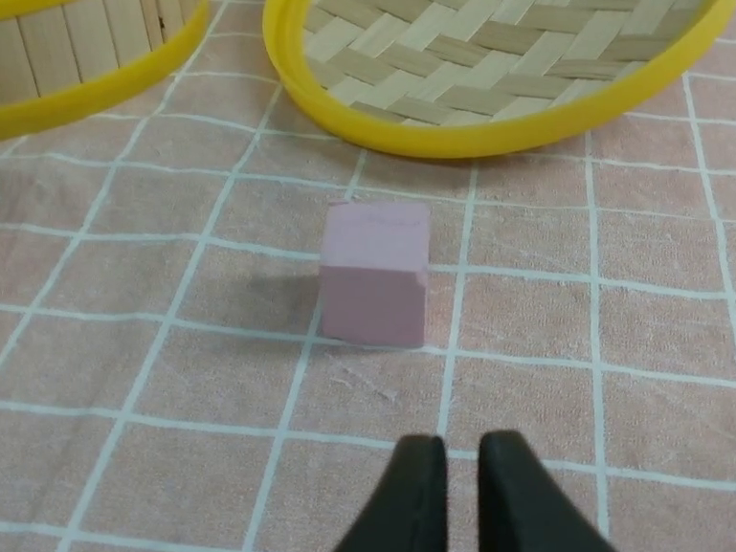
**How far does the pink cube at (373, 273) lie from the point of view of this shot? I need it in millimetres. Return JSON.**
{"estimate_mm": 271}

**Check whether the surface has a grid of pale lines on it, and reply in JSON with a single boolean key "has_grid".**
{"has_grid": true}

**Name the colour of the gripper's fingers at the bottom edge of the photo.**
black or dark grey

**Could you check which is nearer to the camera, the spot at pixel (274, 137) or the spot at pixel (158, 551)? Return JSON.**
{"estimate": "spot at pixel (158, 551)"}

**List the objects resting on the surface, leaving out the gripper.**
a pink cube and two woven items with yellow rims

